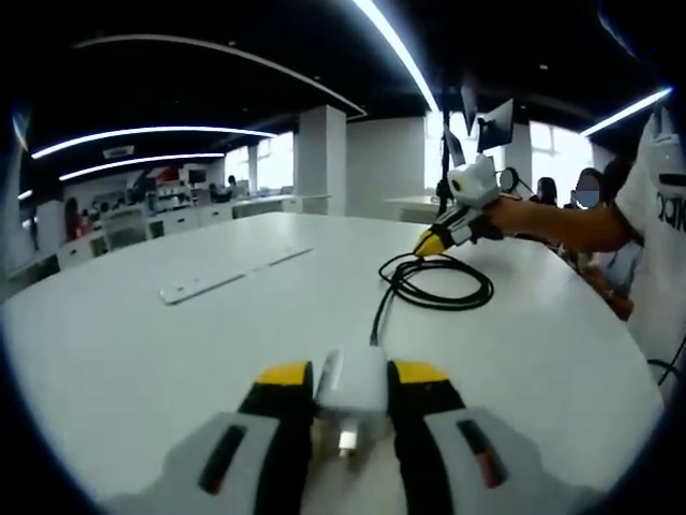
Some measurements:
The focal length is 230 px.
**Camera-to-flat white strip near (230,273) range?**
I'd estimate 0.3 meters.

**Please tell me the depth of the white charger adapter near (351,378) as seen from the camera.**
Close to 0.1 meters.

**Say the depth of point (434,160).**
It's about 4.1 meters away.

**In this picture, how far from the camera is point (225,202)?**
Maybe 2.9 meters.

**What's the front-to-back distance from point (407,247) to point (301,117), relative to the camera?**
Roughly 3.5 meters.

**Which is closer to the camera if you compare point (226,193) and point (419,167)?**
Point (226,193) is in front.

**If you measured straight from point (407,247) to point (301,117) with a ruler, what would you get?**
The distance is about 4.7 meters.

